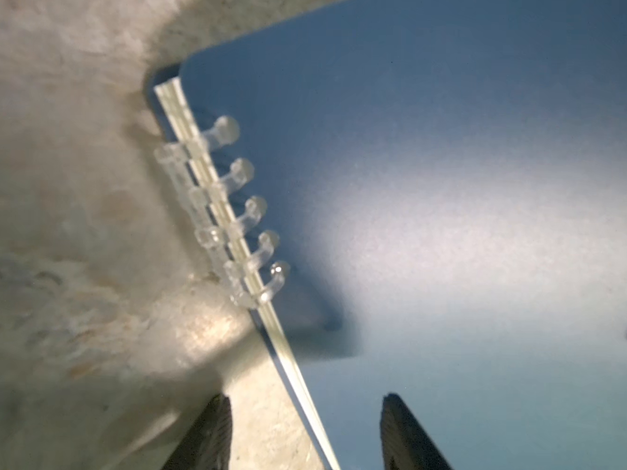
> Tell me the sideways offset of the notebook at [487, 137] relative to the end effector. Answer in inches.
It comes to 1.7 inches to the right.
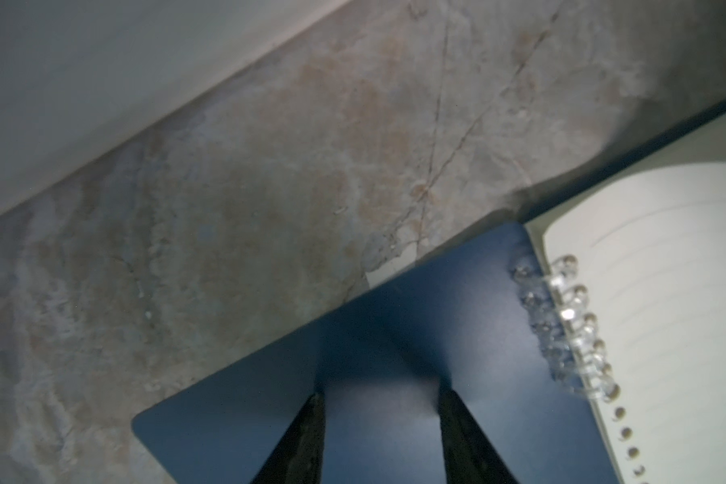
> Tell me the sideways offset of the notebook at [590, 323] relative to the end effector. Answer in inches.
It comes to 2.8 inches to the right.
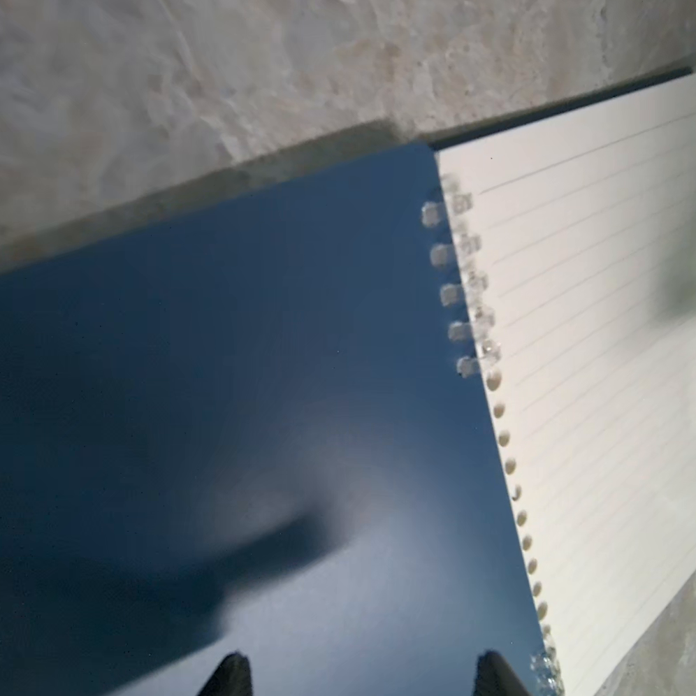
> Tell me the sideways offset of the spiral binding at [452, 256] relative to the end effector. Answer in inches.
It comes to 1.0 inches to the right.
